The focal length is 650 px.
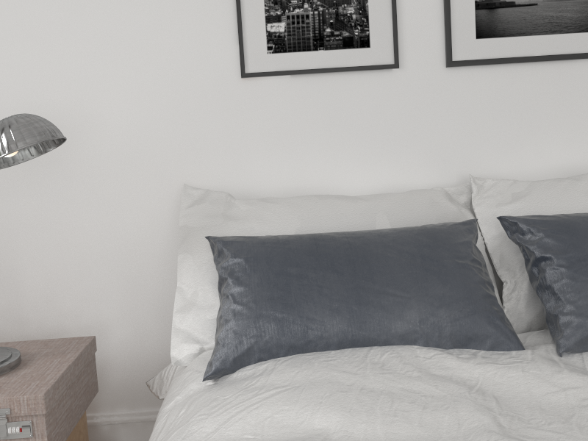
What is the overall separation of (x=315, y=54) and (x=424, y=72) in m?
0.38

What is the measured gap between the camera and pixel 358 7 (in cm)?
223

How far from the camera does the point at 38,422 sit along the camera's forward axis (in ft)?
5.25

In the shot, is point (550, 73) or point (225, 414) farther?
point (550, 73)

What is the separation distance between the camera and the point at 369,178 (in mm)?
2298

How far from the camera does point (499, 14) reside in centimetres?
225

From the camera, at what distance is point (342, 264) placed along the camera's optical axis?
1.76 m

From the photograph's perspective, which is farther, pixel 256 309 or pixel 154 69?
pixel 154 69

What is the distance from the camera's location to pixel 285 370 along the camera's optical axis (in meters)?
1.57

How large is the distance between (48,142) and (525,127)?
1.59 meters

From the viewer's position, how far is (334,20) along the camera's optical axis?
2.23 meters

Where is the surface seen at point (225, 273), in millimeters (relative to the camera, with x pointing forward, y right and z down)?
(1797, -190, 145)

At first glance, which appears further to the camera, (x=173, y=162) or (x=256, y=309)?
(x=173, y=162)

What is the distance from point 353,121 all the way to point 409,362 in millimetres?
987

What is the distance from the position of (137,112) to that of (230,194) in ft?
1.45

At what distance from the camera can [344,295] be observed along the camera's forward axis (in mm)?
1681

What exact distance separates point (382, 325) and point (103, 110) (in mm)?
1229

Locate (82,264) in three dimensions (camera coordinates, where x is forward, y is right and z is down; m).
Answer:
(2.27, -0.74, 0.16)

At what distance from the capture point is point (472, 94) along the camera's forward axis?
2287 millimetres

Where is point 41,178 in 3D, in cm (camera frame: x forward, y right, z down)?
(223, -87, -14)

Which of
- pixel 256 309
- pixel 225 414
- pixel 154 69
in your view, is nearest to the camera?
pixel 225 414

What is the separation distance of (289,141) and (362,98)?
30 centimetres

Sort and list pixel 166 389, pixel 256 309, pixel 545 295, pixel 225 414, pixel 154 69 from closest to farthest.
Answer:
1. pixel 225 414
2. pixel 256 309
3. pixel 545 295
4. pixel 166 389
5. pixel 154 69
